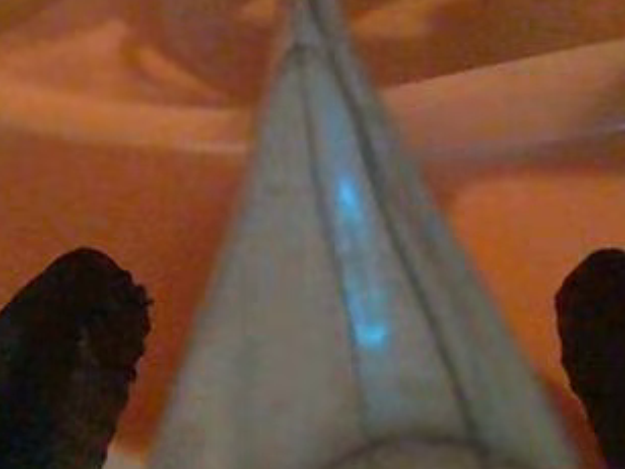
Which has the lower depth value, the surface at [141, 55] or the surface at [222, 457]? Pretty sure it's the surface at [222, 457].
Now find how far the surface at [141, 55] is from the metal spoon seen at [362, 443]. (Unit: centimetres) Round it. roughly 9 cm
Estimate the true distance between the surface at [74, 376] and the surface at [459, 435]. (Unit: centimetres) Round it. Roughly 4 cm.
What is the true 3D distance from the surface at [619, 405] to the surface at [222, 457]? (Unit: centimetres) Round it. 4 cm or so.
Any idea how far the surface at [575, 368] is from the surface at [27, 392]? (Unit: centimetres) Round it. Just about 6 cm.
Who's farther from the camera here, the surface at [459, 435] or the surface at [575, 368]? It's the surface at [575, 368].
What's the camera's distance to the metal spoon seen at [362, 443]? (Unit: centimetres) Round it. It's 7 cm away.
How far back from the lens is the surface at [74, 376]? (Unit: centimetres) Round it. The surface at [74, 376] sits about 8 cm away.
